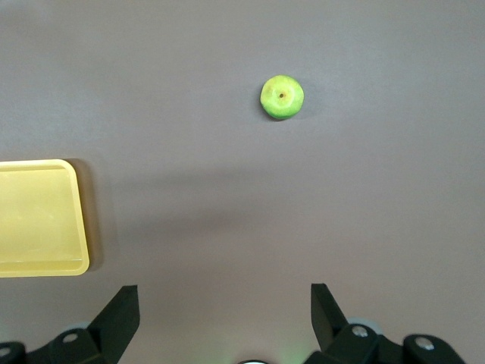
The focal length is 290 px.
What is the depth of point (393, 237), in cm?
63.2
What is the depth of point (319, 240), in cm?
64.1
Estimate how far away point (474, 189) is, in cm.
60.3
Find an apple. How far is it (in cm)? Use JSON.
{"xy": [282, 98], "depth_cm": 52.9}
